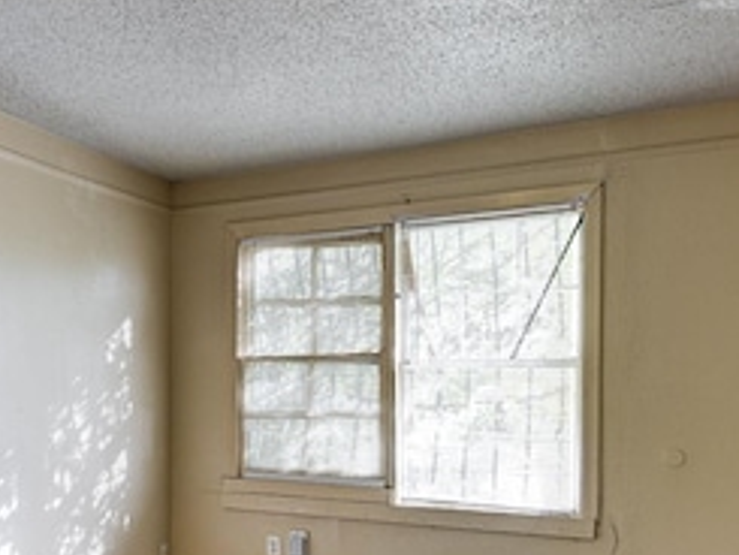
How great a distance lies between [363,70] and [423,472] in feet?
6.94

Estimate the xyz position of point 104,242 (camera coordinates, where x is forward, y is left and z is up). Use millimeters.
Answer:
(4839, 1417, 194)

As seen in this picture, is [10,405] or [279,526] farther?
[279,526]

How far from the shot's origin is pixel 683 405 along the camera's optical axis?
179 inches

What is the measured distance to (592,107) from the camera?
4.59 m

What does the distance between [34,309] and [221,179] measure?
5.17ft

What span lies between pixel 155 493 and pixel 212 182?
6.07 feet

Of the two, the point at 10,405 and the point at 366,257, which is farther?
the point at 366,257

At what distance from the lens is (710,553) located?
444 centimetres

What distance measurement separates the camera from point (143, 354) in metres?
5.14

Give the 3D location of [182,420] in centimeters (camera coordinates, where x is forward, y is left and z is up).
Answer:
(533, 110, -84)

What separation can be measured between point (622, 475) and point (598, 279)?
0.91 meters

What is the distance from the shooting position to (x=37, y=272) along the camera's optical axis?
4273 mm

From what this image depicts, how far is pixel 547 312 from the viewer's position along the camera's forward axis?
4.83 m

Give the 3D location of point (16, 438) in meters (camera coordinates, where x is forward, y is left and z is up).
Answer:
(4.03, 1.63, -0.74)

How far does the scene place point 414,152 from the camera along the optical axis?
200 inches

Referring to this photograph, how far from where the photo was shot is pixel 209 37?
3421 millimetres

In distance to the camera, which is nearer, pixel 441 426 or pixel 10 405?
pixel 10 405

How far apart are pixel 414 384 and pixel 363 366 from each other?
0.29m

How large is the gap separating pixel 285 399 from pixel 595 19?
2.54 metres

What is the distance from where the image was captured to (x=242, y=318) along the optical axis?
5.32 metres
